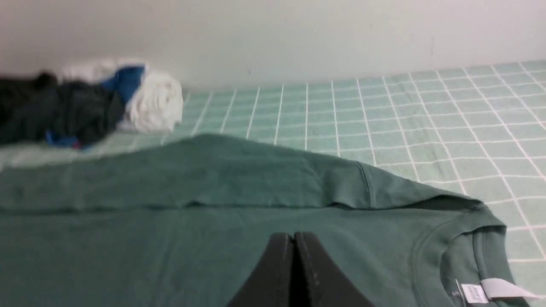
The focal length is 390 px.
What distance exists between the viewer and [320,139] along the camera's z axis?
1.949 ft

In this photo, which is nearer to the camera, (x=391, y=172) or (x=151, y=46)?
(x=391, y=172)

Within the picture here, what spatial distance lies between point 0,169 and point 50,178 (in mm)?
114

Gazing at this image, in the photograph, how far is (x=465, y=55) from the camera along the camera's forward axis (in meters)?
0.717

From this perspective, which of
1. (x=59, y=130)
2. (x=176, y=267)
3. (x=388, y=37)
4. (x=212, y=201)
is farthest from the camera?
(x=388, y=37)

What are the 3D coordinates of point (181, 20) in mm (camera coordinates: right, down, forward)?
(-180, -254, 705)

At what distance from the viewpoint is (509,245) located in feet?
1.301

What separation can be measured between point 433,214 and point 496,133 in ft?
0.651

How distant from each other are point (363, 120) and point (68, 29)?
57.8 centimetres

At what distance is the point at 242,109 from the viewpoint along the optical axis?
27.81 inches

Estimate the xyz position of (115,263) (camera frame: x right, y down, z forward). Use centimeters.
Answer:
(-18.5, 11.5, 43.3)

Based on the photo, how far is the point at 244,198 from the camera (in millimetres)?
497

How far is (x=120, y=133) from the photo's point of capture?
687 millimetres

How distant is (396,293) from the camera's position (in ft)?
1.208

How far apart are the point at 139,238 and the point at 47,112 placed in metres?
0.347

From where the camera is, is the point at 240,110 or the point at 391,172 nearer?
the point at 391,172

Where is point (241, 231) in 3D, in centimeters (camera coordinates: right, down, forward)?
(-4.7, 8.3, 45.2)

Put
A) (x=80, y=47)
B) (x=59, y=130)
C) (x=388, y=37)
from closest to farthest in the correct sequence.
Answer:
(x=59, y=130)
(x=388, y=37)
(x=80, y=47)

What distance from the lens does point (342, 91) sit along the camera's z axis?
71.8 centimetres

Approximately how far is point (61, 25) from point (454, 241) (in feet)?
2.494

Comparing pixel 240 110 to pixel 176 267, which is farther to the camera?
pixel 240 110

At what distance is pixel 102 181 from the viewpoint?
22.20 inches

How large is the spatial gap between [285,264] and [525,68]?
0.775 m
